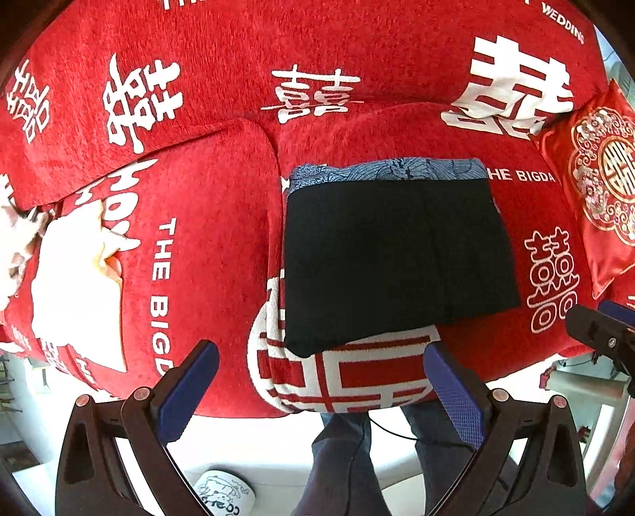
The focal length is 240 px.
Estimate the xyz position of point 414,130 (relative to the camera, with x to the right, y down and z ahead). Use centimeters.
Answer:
(17.1, -25.2, 36.2)

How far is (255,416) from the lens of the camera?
1.047 ft

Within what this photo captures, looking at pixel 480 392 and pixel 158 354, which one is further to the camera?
pixel 158 354

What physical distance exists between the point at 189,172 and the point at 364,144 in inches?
12.16

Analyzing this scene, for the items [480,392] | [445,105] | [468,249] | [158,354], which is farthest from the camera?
[445,105]

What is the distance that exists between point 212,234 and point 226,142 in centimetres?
19.5

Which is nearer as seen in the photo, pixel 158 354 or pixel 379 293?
pixel 379 293

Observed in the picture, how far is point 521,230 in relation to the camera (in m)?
0.30

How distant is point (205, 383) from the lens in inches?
3.91

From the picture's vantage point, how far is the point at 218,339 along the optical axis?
304 mm

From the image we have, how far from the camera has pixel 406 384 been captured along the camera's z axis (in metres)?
0.29

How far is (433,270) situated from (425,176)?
0.372 ft

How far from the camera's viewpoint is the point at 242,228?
0.35 m

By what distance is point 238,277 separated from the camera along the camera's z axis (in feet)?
1.07

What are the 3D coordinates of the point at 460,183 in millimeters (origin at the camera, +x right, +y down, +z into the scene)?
(169, -104, 244)

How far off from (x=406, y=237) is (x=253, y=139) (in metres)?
0.33

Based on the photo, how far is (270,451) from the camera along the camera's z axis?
29.81 inches
